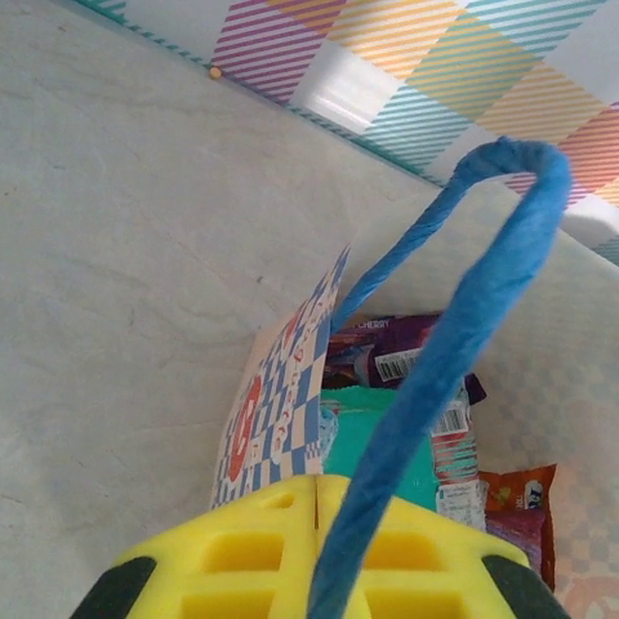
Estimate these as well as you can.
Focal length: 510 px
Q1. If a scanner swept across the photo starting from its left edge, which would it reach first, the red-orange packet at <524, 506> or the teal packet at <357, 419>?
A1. The teal packet.

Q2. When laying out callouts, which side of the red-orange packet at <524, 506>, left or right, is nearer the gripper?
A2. Left.

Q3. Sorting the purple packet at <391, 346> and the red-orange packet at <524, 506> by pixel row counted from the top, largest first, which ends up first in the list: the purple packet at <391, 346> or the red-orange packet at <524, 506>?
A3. The red-orange packet.

